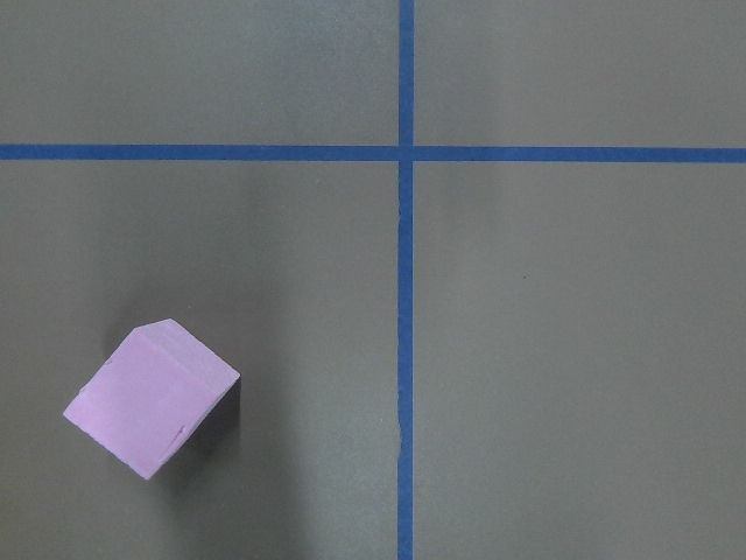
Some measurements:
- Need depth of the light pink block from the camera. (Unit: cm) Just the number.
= 29.4
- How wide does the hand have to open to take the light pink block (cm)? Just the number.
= 7.9
